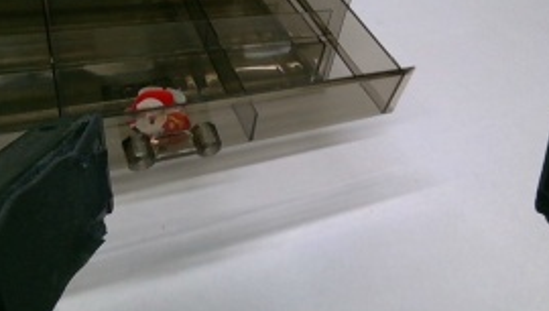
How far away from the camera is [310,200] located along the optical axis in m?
0.22

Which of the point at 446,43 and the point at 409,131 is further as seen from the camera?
the point at 446,43

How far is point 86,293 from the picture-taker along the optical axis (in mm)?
171

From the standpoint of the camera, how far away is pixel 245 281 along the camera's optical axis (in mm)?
184

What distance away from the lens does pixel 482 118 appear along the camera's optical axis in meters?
0.28

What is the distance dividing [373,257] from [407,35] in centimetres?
21.0

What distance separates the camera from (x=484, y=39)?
36.1 cm

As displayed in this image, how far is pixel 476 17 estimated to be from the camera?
0.39 m

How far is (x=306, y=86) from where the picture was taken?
17.8cm

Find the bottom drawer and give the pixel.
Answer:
[271,86]

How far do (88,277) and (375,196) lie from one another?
0.13 meters

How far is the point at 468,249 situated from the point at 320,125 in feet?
0.31

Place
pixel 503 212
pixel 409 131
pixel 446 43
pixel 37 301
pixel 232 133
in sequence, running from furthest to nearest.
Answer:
pixel 446 43 > pixel 409 131 > pixel 503 212 > pixel 232 133 > pixel 37 301

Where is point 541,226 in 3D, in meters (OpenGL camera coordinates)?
(0.142, -0.038, -0.229)

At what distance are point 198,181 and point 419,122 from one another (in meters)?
0.14

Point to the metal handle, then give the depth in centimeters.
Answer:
(169, 145), 16.4 centimeters

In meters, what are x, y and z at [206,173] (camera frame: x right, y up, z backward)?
(-0.033, -0.009, -0.218)

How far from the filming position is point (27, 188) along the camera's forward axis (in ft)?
0.22

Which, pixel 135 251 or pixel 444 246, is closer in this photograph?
pixel 135 251
